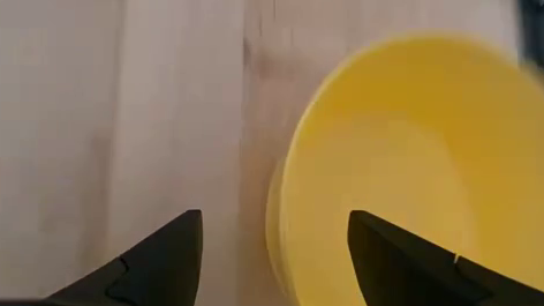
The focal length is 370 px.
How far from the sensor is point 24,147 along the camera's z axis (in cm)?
12.3

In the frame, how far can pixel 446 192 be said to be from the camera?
0.157m

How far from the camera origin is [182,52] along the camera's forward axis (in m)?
0.151

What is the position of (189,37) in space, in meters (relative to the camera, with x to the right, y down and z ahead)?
(-0.034, -0.047, 0.153)

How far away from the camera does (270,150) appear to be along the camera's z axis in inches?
6.24

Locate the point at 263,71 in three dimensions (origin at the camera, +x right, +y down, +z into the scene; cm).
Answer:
(-0.4, -3.5, 16.3)

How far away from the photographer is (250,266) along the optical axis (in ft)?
0.480

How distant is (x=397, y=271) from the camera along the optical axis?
0.266 feet

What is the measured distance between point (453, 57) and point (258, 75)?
0.242 ft

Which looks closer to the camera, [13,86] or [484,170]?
[13,86]

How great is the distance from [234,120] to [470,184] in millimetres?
99

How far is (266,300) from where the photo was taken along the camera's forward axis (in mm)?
147

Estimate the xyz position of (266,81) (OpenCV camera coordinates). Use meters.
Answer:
(-0.003, -0.031, 0.163)

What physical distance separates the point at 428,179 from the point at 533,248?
0.043 meters

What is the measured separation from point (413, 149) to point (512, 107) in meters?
0.036

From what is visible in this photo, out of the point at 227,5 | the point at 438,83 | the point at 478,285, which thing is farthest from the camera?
the point at 227,5

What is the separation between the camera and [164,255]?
0.074 m

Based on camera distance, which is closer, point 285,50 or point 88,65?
point 88,65

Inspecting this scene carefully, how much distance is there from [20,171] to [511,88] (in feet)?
0.568

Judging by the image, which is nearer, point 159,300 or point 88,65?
point 159,300

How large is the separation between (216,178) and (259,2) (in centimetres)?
8.1

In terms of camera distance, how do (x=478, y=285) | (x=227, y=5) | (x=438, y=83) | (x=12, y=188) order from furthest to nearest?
(x=227, y=5) → (x=438, y=83) → (x=12, y=188) → (x=478, y=285)

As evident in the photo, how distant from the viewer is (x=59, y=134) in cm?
12.8
